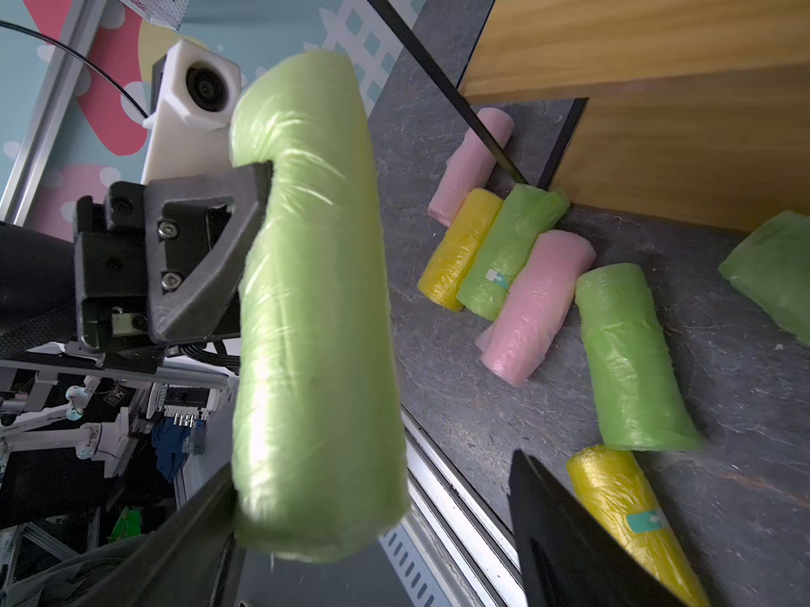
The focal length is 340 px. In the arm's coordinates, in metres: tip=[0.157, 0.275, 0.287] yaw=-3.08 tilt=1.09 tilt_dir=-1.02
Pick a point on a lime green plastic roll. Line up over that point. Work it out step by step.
Lime green plastic roll: at (318, 431)
Going straight down, the gripper lands at: (379, 487)
Error right in the picture ~ 0.009 m, after correcting for the viewing angle (in raw pixels, the point is left of the landing spot)
Error up in the picture ~ 0.011 m
Picture right, in the arm's axes = (cos(yaw), sin(yaw)) = (cos(-3.08), sin(-3.08)) = (-0.998, -0.062)
Picture up, in the arm's axes = (-sin(yaw), cos(yaw)) = (0.062, -0.998)
Move = error right * picture right + error up * picture up = 0.009 * (-0.998, -0.062) + 0.011 * (0.062, -0.998) = (-0.008, -0.012) m
New position = tip + move = (0.157, 0.275) + (-0.008, -0.012) = (0.149, 0.263) m
Length of the move = sqrt((-0.008)**2 + (-0.012)**2) = 0.014 m
Lined up before moving (within 0.02 m)? 0.014 < 0.02, so yes
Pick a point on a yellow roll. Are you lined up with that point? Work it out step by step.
Yellow roll: at (450, 262)
Going straight down, the gripper lands at: (379, 487)
Error right in the picture ~ -0.098 m, after correcting for the viewing angle (in raw pixels, the point is right of the landing spot)
Error up in the picture ~ 0.206 m
Picture right, in the arm's axes = (cos(yaw), sin(yaw)) = (cos(-3.08), sin(-3.08)) = (-0.998, -0.062)
Picture up, in the arm's axes = (-sin(yaw), cos(yaw)) = (0.062, -0.998)
Move = error right * picture right + error up * picture up = -0.098 * (-0.998, -0.062) + 0.206 * (0.062, -0.998) = (0.111, -0.200) m
New position = tip + move = (0.157, 0.275) + (0.111, -0.200) = (0.268, 0.075) m
Length of the move = sqrt(0.111**2 + (-0.200)**2) = 0.229 m
Lined up (within 0.02 m)? 0.229 >= 0.02, so no
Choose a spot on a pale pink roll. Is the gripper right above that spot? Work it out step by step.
Pale pink roll: at (470, 163)
Going straight down, the gripper lands at: (379, 487)
Error right in the picture ~ -0.057 m, after correcting for the viewing angle (in raw pixels, the point is right of the landing spot)
Error up in the picture ~ 0.318 m
Picture right, in the arm's axes = (cos(yaw), sin(yaw)) = (cos(-3.08), sin(-3.08)) = (-0.998, -0.062)
Picture up, in the arm's axes = (-sin(yaw), cos(yaw)) = (0.062, -0.998)
Move = error right * picture right + error up * picture up = -0.057 * (-0.998, -0.062) + 0.318 * (0.062, -0.998) = (0.077, -0.314) m
New position = tip + move = (0.157, 0.275) + (0.077, -0.314) = (0.234, -0.039) m
Length of the move = sqrt(0.077**2 + (-0.314)**2) = 0.323 m
Lined up (within 0.02 m)? 0.323 >= 0.02, so no
